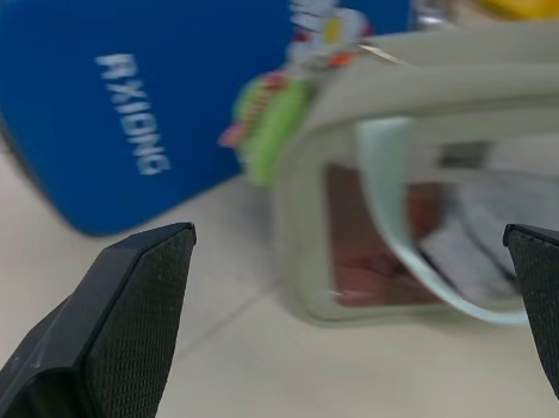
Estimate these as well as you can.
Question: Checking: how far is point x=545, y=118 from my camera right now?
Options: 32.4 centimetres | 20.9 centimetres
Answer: 20.9 centimetres

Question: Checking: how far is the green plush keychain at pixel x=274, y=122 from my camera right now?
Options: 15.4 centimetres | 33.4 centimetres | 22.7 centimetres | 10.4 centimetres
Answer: 22.7 centimetres

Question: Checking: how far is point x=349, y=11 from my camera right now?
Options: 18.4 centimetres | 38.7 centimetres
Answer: 38.7 centimetres

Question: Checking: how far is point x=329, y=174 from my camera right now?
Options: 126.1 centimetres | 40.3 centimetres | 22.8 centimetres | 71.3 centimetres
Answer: 22.8 centimetres

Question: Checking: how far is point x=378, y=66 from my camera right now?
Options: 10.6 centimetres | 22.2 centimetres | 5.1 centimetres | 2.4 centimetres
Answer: 22.2 centimetres

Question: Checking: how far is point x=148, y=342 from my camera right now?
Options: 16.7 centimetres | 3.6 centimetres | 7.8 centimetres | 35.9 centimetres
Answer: 7.8 centimetres

